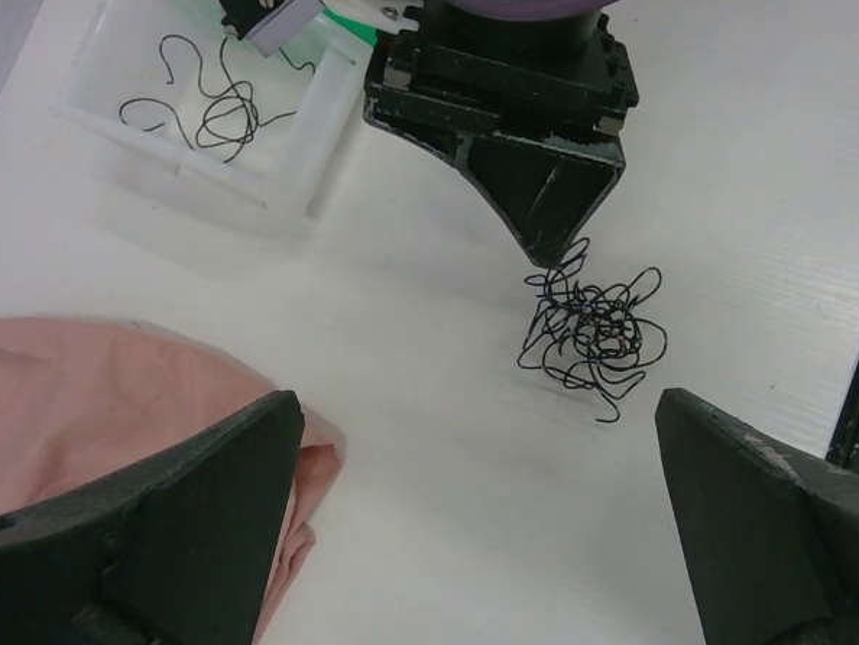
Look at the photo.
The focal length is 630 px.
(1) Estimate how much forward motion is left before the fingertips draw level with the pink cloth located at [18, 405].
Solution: roughly 15.5 cm
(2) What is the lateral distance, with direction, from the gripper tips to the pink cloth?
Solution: left 32.8 cm
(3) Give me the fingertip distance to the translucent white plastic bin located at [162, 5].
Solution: roughly 43.1 cm
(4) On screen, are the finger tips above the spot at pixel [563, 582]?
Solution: yes
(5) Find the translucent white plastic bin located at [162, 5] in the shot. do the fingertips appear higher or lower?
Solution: lower
